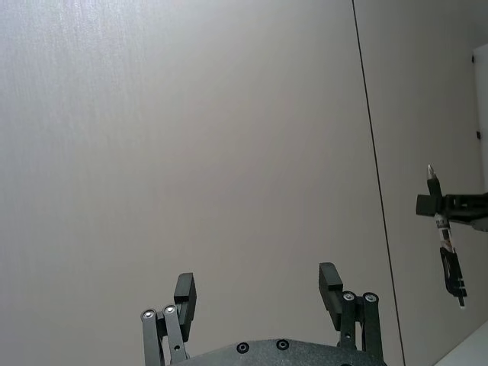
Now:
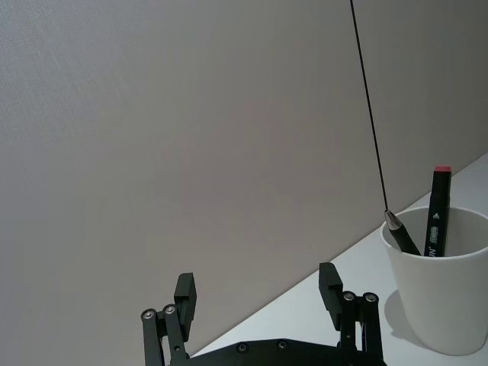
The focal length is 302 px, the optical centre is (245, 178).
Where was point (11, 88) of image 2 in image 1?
[170, 271]
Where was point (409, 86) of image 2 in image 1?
[420, 271]
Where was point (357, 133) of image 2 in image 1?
[383, 310]
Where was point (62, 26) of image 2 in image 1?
[209, 228]
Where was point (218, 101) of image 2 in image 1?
[292, 282]
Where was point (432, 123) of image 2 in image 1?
[439, 301]
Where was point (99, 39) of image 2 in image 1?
[228, 237]
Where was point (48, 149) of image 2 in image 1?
hidden
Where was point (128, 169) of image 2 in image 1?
[226, 336]
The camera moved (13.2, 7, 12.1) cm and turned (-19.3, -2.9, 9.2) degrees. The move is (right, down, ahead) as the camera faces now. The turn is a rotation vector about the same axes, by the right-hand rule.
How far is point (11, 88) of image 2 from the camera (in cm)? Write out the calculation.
In image 1: (170, 271)
Lens distortion: small
Corrected for the turn = (170, 271) rotated by (19.3, 2.9, -9.2) degrees = (196, 175)
Parallax in x = 196 - 11 = 185 px
Pixels from centre = 196 - 245 = -49 px
Depth = (focal length * move right - pixels from centre * move ahead) / parallax = (302 * 13.2 - (-49) * 12.1) / 185 = (3986.4 - (-592.9)) / 185 = 4579.3 / 185 = 24.8 cm
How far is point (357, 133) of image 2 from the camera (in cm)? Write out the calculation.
In image 1: (383, 310)
Lens distortion: small
Corrected for the turn = (383, 310) rotated by (19.3, 2.9, -9.2) degrees = (402, 180)
Parallax in y = 180 - 133 = 47 px
Pixels from centre = 180 - 178 = 2 px
Depth = (focal length * move down - pixels from centre * move ahead) / parallax = (302 * 7 - 2 * 12.1) / 47 = (2114 - 24.2) / 47 = 2089.8 / 47 = 44.5 cm
